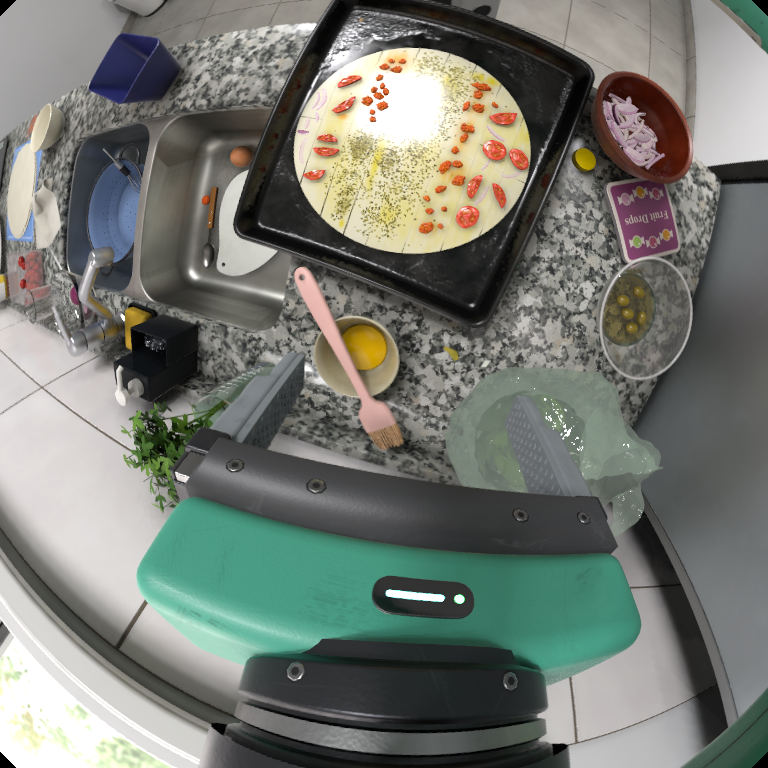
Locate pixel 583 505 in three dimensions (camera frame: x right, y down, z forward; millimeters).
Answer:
(57, 35, 75)

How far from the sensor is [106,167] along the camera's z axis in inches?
15.76

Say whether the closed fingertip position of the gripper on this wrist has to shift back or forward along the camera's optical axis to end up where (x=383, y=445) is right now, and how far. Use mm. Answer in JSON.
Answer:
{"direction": "forward", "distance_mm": 251}

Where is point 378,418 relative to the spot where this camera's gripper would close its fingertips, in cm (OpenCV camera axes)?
(-2.0, 3.9, 23.2)

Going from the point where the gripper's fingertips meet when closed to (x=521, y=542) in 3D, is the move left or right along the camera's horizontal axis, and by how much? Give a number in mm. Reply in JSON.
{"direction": "right", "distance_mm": 18}

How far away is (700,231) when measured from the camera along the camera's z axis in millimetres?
269

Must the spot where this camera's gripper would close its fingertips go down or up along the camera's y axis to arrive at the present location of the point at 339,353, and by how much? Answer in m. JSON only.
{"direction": "up", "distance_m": 0.039}

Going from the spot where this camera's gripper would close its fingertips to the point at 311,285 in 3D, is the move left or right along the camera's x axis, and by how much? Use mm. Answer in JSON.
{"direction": "left", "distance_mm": 94}

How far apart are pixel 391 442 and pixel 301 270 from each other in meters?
0.240

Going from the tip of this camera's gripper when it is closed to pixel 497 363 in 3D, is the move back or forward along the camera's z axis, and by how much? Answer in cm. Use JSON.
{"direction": "forward", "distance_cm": 25.0}

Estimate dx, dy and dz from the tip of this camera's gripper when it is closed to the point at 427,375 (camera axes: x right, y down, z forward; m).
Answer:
(0.046, -0.015, 0.273)

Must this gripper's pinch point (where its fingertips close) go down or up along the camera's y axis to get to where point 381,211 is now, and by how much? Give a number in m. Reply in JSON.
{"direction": "up", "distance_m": 0.213}

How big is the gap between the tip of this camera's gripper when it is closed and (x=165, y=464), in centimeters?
25.0

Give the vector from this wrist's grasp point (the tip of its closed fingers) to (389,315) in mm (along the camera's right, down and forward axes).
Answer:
(-6, -93, 246)

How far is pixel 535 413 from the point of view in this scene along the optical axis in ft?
0.470

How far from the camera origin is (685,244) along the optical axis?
286 mm

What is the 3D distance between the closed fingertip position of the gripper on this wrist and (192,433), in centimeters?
26.8

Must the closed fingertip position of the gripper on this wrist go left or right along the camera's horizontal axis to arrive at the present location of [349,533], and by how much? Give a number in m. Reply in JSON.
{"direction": "left", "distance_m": 0.021}
